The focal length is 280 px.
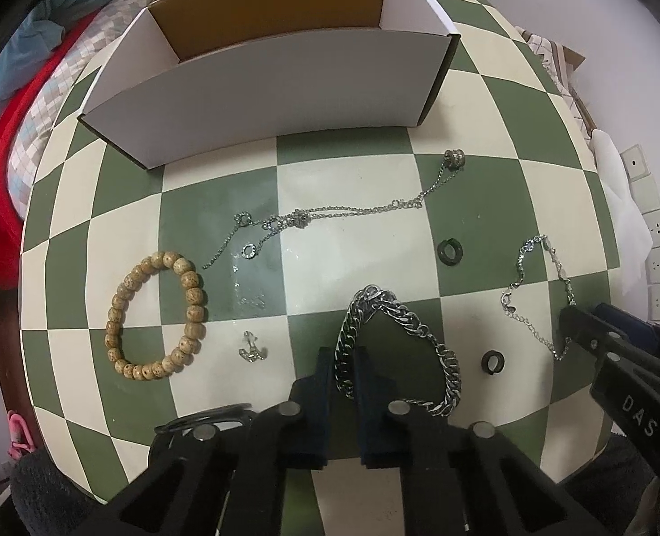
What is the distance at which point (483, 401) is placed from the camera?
0.120m

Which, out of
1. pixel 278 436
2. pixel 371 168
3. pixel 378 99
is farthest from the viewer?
pixel 371 168

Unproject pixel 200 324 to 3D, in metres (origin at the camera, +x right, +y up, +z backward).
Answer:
(-0.068, -0.029, -0.131)

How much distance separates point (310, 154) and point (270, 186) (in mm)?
28

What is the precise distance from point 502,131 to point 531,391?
0.550ft

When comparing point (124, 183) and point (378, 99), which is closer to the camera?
point (378, 99)

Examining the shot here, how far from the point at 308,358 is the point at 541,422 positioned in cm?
15.5

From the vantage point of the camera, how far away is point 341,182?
139 millimetres

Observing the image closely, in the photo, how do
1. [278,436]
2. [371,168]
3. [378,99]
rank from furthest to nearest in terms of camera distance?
1. [371,168]
2. [378,99]
3. [278,436]

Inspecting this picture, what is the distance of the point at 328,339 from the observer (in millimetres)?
129

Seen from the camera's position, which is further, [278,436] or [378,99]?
[378,99]

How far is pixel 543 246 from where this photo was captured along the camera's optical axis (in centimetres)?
13.0

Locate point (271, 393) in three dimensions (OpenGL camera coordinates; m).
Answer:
(-0.030, -0.063, -0.126)

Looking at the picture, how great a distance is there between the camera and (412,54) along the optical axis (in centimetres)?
8.6

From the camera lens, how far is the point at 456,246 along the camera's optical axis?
0.131m

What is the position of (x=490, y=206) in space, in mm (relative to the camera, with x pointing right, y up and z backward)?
(91, 36, -135)

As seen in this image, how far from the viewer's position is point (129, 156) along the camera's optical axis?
125mm

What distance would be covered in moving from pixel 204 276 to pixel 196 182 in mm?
57

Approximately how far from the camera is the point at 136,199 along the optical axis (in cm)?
14.4

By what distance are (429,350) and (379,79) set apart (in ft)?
0.437

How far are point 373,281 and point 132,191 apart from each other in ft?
0.545

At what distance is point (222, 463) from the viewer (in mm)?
59
